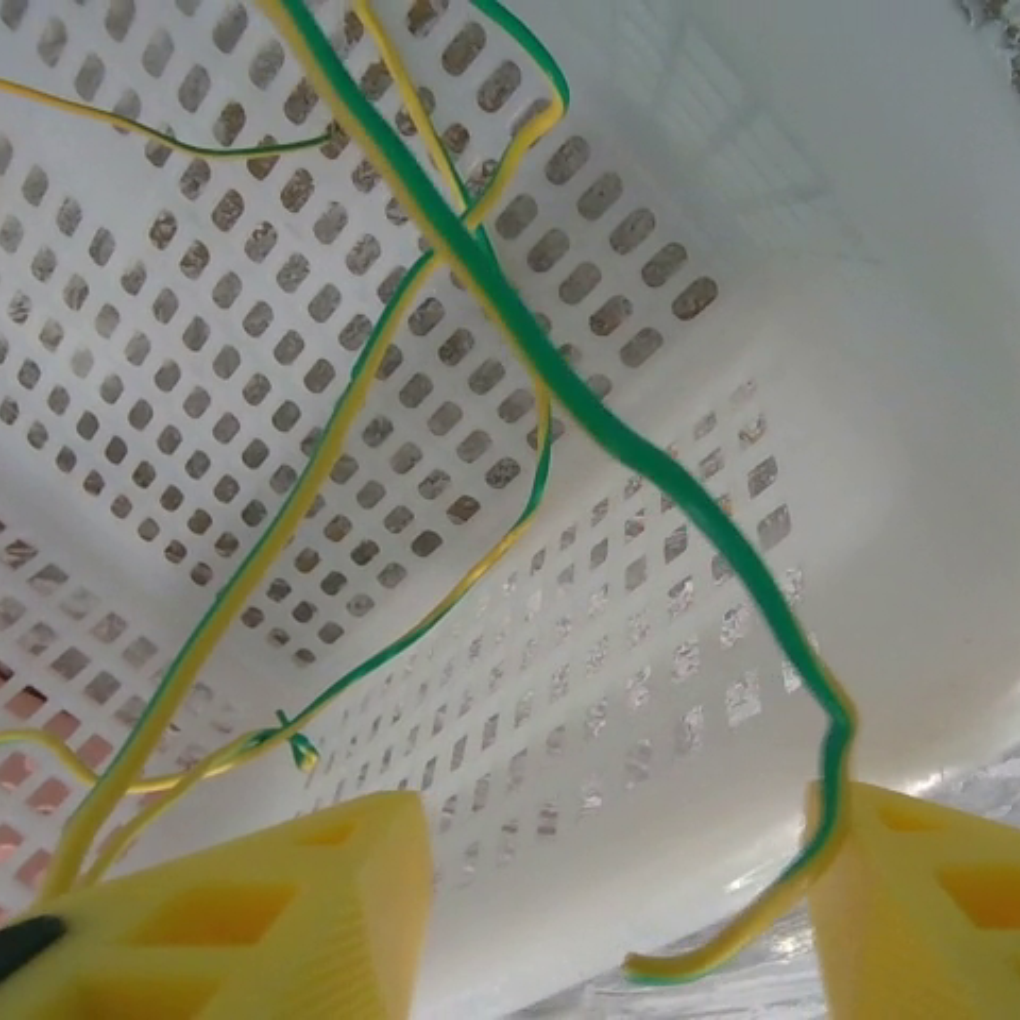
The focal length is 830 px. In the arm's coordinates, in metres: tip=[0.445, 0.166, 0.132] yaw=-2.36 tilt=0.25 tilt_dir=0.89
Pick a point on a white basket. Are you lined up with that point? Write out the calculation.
White basket: at (132, 440)
Going straight down, the gripper lands at: (691, 573)
Gap right in the image ~ -0.158 m
Gap up in the image ~ -0.008 m, ignoring height (the point only appears above the landing spot because of the viewpoint)
Image right, in the arm's axes = (cos(yaw), sin(yaw)) = (cos(-2.36), sin(-2.36)) = (-0.710, -0.704)
Image up, in the arm's axes = (-sin(yaw), cos(yaw)) = (0.704, -0.710)
Move = gap right * image right + gap up * image up = -0.158 * (-0.710, -0.704) + (-0.008) * (0.704, -0.710) = (0.107, 0.117) m
Goal = tip + move = (0.445, 0.166) + (0.107, 0.117) = (0.552, 0.283) m
Length of the move = sqrt(0.107**2 + 0.117**2) = 0.159 m
Lined up (within 0.02 m)? 0.159 >= 0.02, so no
